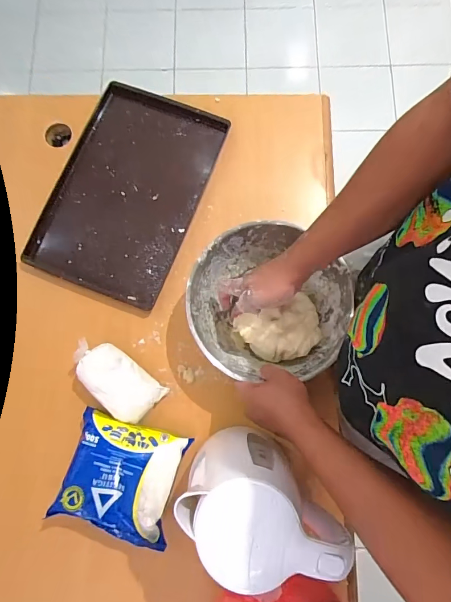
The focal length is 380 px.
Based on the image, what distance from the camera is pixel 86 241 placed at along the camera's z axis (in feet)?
2.109

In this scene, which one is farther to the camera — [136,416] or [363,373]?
[136,416]

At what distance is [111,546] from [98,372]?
25.5 centimetres

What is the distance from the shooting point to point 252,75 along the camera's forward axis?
1522 millimetres

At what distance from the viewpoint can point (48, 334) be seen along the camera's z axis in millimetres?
655

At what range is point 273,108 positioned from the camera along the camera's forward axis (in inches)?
26.81

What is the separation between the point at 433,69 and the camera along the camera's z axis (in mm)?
1464

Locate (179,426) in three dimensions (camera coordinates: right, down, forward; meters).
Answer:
(-0.072, 0.196, 0.588)

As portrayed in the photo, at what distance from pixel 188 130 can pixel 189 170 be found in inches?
2.95

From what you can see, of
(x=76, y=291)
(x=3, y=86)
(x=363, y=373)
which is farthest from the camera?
(x=3, y=86)

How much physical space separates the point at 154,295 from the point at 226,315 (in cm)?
12.6

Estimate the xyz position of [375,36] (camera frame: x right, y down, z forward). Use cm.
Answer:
(64.7, -114.0, 162.2)

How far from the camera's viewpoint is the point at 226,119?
66.8cm

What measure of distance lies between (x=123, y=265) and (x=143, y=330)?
11.4 centimetres

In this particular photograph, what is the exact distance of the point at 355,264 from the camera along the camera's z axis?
0.541 m

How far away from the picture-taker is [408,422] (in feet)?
1.007

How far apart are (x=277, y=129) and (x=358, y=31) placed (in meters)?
1.327

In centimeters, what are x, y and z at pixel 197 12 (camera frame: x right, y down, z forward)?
(-11.0, -112.6, 146.9)

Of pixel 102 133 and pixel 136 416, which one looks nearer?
pixel 136 416

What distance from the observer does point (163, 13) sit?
4.944 feet

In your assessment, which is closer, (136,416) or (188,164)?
(136,416)

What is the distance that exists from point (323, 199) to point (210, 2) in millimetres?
1306

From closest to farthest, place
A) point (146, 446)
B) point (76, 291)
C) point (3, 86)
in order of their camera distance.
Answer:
point (146, 446), point (76, 291), point (3, 86)
